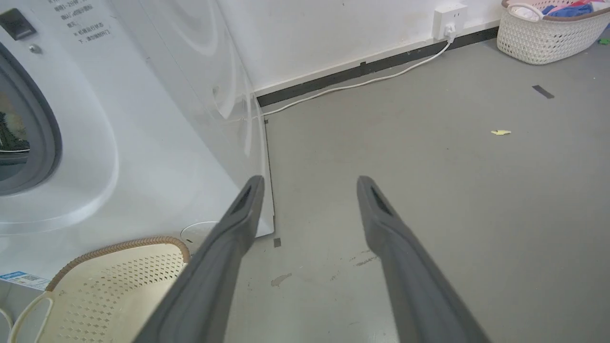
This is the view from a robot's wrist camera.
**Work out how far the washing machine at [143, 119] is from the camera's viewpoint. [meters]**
0.257

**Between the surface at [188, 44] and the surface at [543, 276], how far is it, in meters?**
0.672

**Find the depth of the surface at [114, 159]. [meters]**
0.303

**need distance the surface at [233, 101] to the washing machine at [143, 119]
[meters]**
0.247

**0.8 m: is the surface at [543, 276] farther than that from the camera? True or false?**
false

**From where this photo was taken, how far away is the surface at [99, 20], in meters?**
0.185

